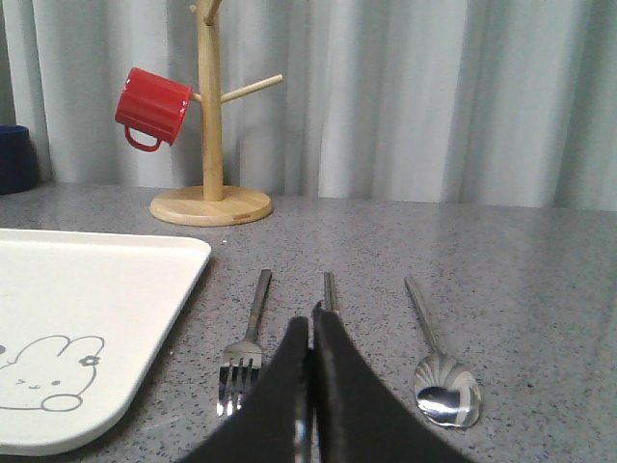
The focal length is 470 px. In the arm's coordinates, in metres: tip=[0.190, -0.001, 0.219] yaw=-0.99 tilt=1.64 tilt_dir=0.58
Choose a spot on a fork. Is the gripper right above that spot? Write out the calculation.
Fork: at (238, 371)
Spot straight below the gripper: below the picture
Gap right in the picture ≈ -0.039 m
Gap up in the picture ≈ 0.131 m
Picture right, in the arm's axes = (cos(yaw), sin(yaw)) = (cos(-0.99), sin(-0.99)) = (0.549, -0.836)
Picture up, in the arm's axes = (-sin(yaw), cos(yaw)) = (0.836, 0.549)
Move = gap right × picture right + gap up × picture up = -0.039 × (0.549, -0.836) + 0.131 × (0.836, 0.549) = (0.088, 0.105) m
New position = tip + move = (0.190, -0.001) + (0.088, 0.105) = (0.278, 0.104) m
Distance to move = √(0.088² + 0.105²) = 0.137 m
Lined up (within 0.02 m)? 0.137 ≥ 0.02, so no
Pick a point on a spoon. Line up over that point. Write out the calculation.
Spoon: at (446, 391)
Spot straight below the gripper: below the picture
Gap right in the picture ≈ 0.079 m
Gap up in the picture ≈ 0.132 m
Picture right, in the arm's axes = (cos(yaw), sin(yaw)) = (cos(-0.99), sin(-0.99)) = (0.549, -0.836)
Picture up, in the arm's axes = (-sin(yaw), cos(yaw)) = (0.836, 0.549)
Move = gap right × picture right + gap up × picture up = 0.079 × (0.549, -0.836) + 0.132 × (0.836, 0.549) = (0.154, 0.006) m
New position = tip + move = (0.190, -0.001) + (0.154, 0.006) = (0.344, 0.005) m
Distance to move = √(0.154² + 0.006²) = 0.154 m
Lined up to begin with (within 0.02 m)? 0.154 ≥ 0.02, so no
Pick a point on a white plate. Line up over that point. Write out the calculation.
White plate: at (93, 301)
Spot straight below the gripper: below the picture
Gap right in the picture ≈ -0.161 m
Gap up in the picture ≈ 0.223 m
Picture right, in the arm's axes = (cos(yaw), sin(yaw)) = (cos(-0.99), sin(-0.99)) = (0.549, -0.836)
Picture up, in the arm's axes = (-sin(yaw), cos(yaw)) = (0.836, 0.549)
Move = gap right × picture right + gap up × picture up = -0.161 × (0.549, -0.836) + 0.223 × (0.836, 0.549) = (0.098, 0.257) m
New position = tip + move = (0.190, -0.001) + (0.098, 0.257) = (0.288, 0.256) m
Distance to move = √(0.098² + 0.257²) = 0.275 m
Lined up to begin with (within 0.02 m)? 0.275 ≥ 0.02, so no
